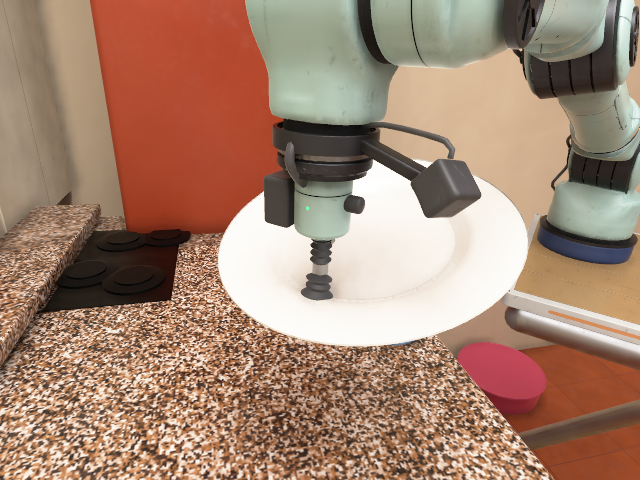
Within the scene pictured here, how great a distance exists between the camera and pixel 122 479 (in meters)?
0.42

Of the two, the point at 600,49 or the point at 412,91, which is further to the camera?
the point at 412,91

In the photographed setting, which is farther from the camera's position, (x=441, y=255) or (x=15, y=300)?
(x=15, y=300)

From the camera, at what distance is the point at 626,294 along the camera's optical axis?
0.69m

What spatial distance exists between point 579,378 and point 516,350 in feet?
1.02

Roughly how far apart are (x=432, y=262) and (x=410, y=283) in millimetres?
30

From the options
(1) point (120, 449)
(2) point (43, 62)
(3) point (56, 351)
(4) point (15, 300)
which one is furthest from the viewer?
(2) point (43, 62)

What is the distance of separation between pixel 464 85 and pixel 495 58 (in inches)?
5.52

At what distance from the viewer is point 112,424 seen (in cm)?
48.5

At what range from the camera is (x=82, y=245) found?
92.7cm

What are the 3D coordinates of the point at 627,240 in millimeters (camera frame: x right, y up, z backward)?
(592, -1, -806)

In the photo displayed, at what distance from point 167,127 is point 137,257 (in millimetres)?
284

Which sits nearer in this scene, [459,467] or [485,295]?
[485,295]

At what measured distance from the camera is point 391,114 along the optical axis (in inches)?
57.98

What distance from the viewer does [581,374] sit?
196.5 cm

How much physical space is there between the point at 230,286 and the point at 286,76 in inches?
6.53

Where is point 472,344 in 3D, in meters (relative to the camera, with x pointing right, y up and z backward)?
(0.723, -0.495, -1.985)

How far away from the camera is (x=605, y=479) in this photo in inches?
57.72

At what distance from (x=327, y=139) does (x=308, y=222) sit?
0.06 m

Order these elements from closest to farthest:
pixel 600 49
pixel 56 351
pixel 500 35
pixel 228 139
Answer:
pixel 500 35, pixel 600 49, pixel 56 351, pixel 228 139

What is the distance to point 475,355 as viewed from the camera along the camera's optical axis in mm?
1912

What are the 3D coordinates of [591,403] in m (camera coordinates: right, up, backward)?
(1.165, -0.701, -1.797)

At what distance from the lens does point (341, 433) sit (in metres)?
0.48
